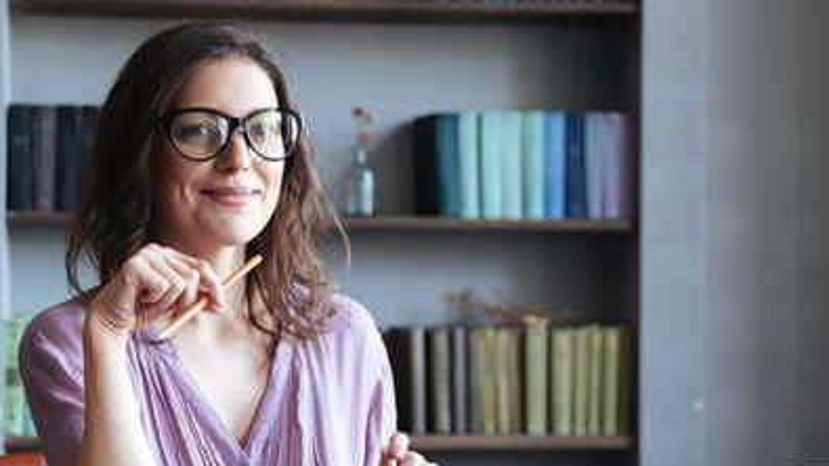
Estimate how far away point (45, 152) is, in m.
2.73
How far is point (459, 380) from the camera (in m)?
2.77
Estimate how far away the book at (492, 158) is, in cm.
275.6
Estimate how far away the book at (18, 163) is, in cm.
273.0
